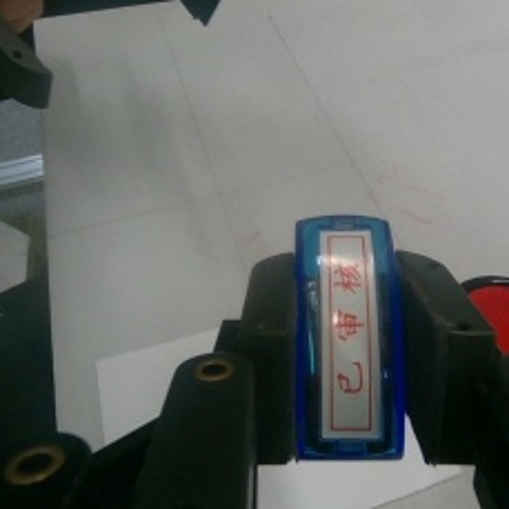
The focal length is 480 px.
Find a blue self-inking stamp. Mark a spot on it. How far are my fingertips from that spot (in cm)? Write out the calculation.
Where the fingertips would meet: at (339, 294), depth ≈ 11.2 cm
Blue self-inking stamp: at (350, 334), depth ≈ 8.5 cm
Ahead = object depth − fingertip depth = 8.5 − 11.2 = -2.7 cm
Right of the fingertips ≈ 0.0 cm
Down from the fingertips ≈ 0.6 cm
Distance = √(ahead² + right² + down²) = √((-2.7)² + 0.0² + 0.6²) = 2.8 cm
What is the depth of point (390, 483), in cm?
21.3
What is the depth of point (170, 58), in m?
0.392
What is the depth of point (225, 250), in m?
0.286
